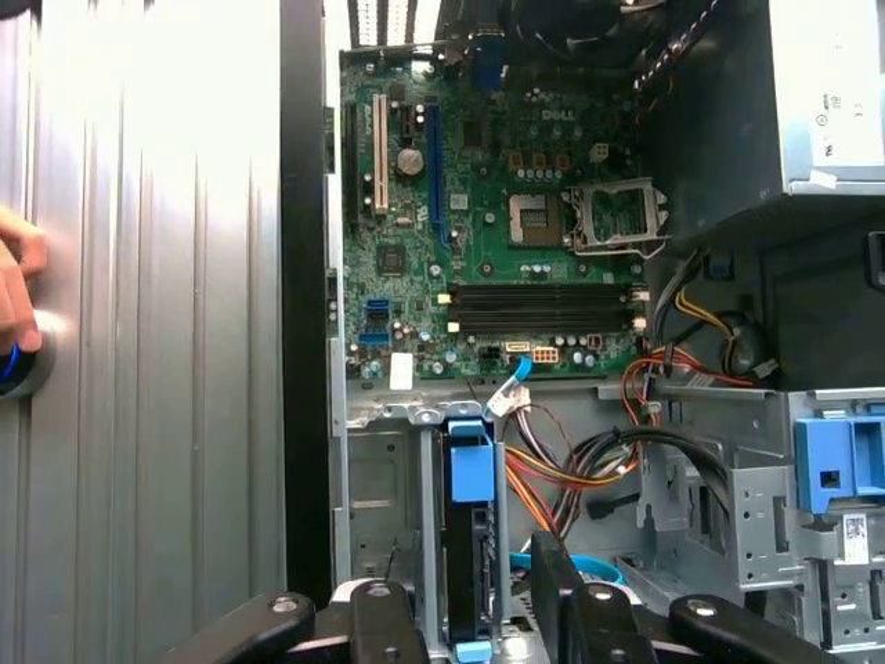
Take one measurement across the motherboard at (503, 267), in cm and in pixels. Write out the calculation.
Physical size ~ 22.1 cm
Opposite edges: (502, 88), (504, 374)
Apparent size = sqrt((504 - 502)**2 + (374 - 88)**2) = 286 px
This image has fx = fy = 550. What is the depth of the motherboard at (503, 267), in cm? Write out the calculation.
Depth = focal length * physical size / apparent size = 550 * 22.1 / 286 = 42.5 cm
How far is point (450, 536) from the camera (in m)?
0.262
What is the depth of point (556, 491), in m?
0.401
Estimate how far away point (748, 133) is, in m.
0.314
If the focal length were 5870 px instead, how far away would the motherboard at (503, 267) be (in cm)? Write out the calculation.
Depth = focal length * physical size / apparent size = 5870 * 22.1 / 286 = 453.6 cm
